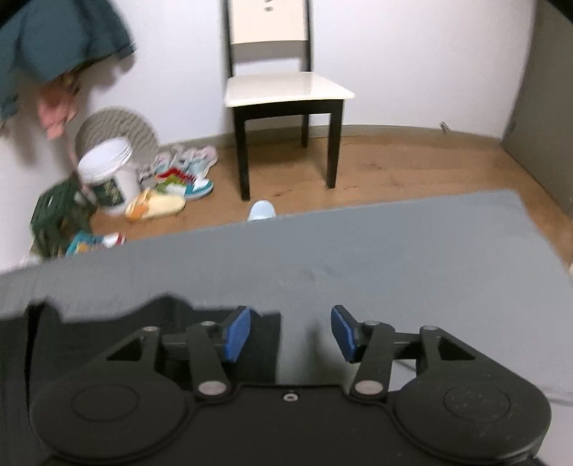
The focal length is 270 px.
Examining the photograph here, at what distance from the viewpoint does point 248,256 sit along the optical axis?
243mm

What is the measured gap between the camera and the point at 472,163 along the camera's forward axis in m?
1.314

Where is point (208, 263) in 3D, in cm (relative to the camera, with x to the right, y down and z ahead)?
(-7.7, 1.4, 23.7)

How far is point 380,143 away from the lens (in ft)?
4.458

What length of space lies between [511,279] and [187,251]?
0.352 meters

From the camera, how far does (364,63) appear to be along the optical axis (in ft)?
3.406

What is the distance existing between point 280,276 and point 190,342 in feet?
0.507

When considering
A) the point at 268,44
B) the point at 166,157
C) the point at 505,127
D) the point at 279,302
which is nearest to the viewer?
the point at 279,302

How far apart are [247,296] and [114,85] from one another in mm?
1292

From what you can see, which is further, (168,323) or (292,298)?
(292,298)

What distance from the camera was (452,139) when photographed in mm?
1503

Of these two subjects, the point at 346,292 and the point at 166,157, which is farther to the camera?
the point at 166,157

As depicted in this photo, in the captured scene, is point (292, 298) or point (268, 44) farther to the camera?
point (268, 44)

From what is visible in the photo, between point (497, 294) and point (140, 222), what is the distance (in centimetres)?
107.5

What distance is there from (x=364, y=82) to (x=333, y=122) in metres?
0.546

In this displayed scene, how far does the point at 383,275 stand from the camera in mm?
227

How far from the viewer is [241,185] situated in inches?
37.12

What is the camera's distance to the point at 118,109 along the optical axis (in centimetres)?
95.3

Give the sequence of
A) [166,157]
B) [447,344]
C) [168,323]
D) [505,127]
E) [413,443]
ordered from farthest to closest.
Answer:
[505,127] → [166,157] → [168,323] → [447,344] → [413,443]

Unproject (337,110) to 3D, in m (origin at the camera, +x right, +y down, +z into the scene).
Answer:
(0.151, -0.456, 0.792)

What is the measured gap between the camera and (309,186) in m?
1.065

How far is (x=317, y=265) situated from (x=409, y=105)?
4.770ft

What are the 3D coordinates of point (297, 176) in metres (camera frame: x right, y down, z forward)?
(0.026, -0.308, 1.112)
